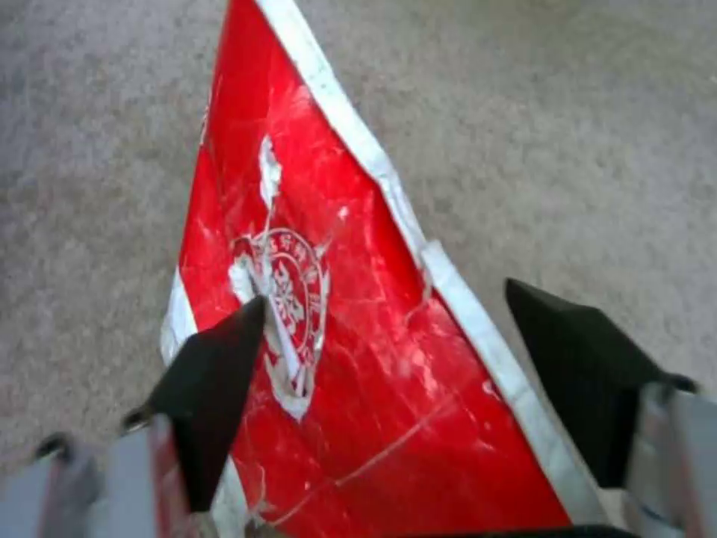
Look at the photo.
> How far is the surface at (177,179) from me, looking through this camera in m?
0.168
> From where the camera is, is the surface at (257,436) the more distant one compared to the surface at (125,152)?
nope
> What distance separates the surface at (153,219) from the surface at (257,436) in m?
0.086
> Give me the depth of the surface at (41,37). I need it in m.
0.189
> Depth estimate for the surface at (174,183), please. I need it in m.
0.167
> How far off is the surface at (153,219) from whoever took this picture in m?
0.160
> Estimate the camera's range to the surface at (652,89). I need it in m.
0.216
